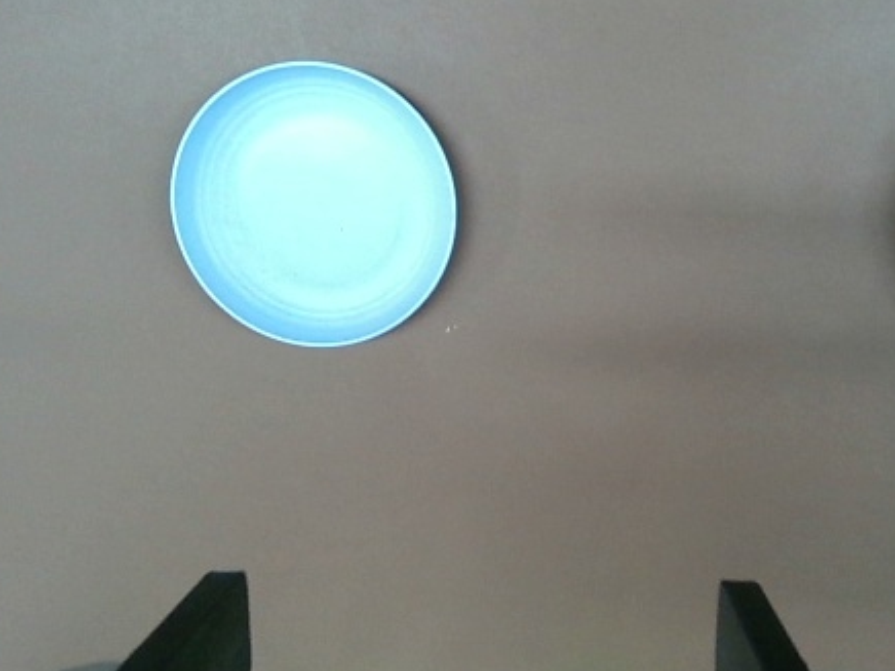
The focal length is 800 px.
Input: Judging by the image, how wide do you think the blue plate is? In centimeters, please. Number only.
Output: 19.7
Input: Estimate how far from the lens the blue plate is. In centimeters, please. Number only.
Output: 56.4
